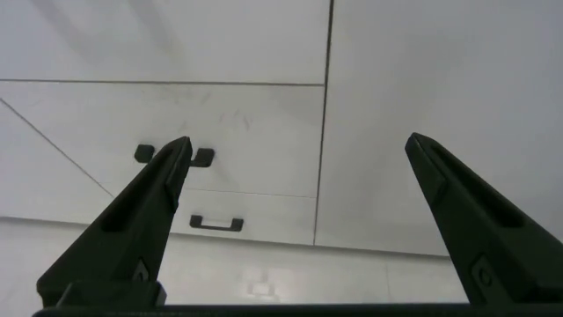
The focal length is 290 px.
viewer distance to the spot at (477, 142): 26.5cm
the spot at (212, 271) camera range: 69.3cm
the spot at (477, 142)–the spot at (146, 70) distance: 29.5cm
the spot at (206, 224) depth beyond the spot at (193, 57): 33.7cm
